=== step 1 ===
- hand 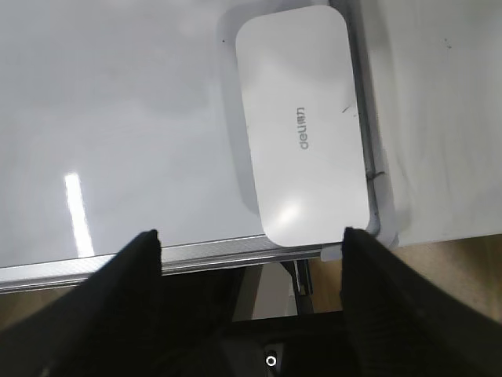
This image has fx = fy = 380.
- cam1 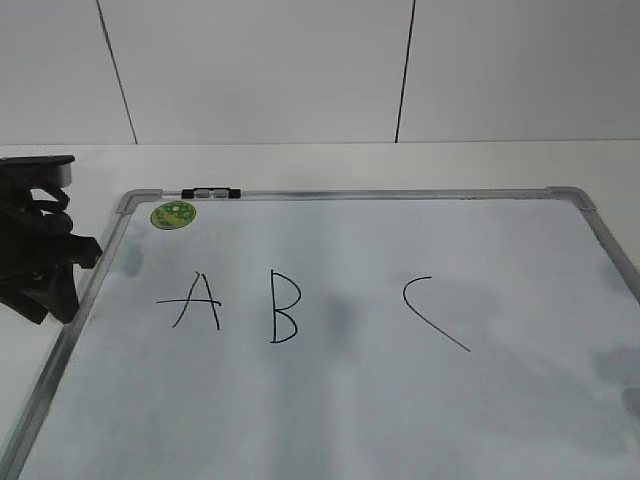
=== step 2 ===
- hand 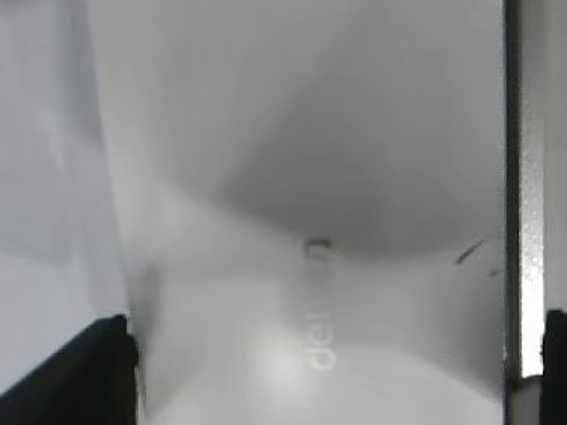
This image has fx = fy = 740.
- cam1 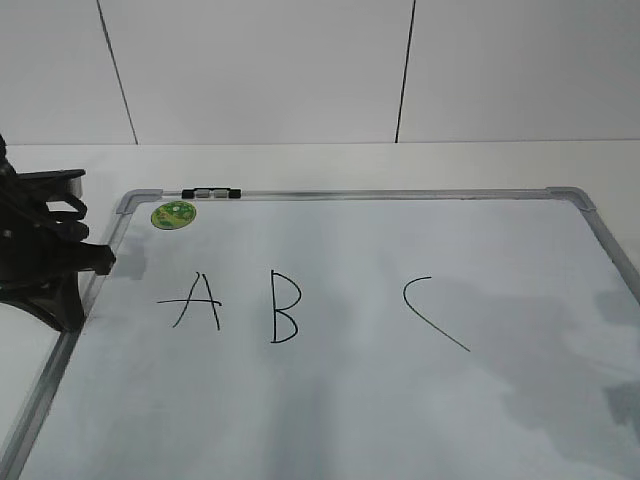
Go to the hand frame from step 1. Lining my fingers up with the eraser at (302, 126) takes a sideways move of 30 millimeters right.
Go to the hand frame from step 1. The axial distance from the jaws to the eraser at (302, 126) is 98 millimeters.
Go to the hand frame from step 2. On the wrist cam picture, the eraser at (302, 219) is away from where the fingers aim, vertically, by 25 millimeters up.
